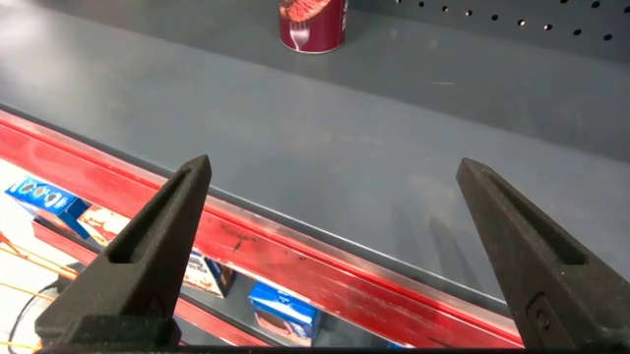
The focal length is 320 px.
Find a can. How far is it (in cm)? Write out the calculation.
Pixel: (311, 18)
Edge pixels: (280, 27), (345, 27)
Apparent span = 345 - 280 = 65 px
Real span ≈ 5.6 cm
Depth = focal length × real span / apparent span = 320 × 5.6 / 65 = 27.6 cm
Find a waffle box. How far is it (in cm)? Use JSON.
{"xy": [287, 316], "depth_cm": 41.1}
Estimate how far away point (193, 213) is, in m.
0.10
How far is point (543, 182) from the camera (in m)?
0.18
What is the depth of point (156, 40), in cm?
27.5
